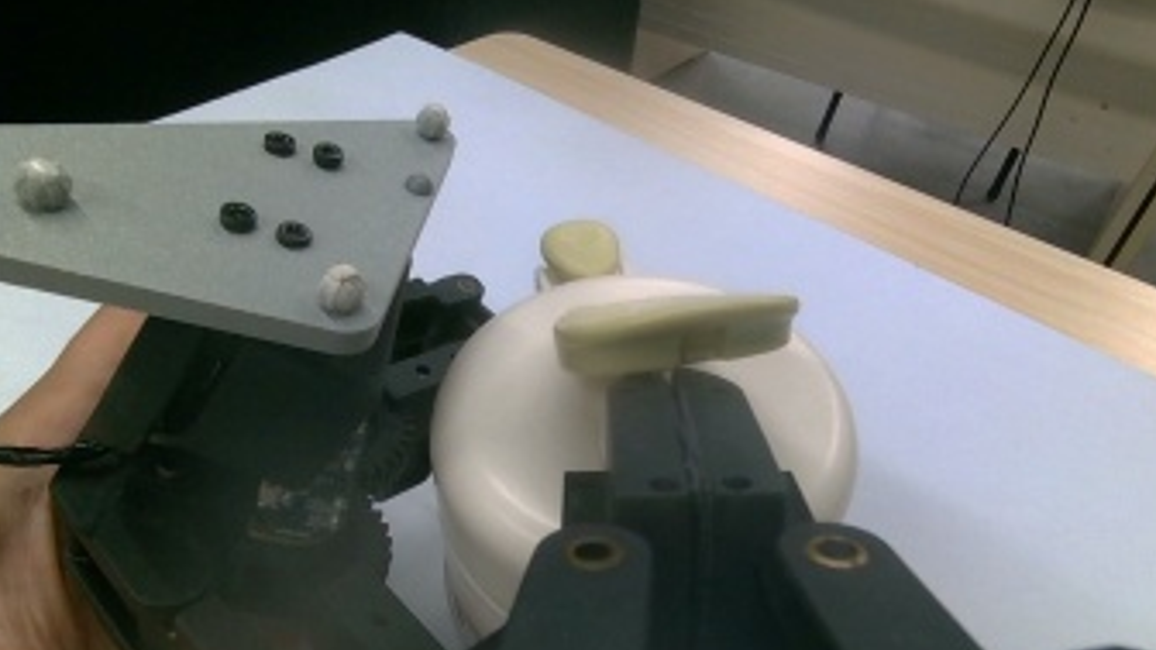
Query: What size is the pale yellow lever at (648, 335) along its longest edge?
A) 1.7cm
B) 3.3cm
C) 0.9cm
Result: B)
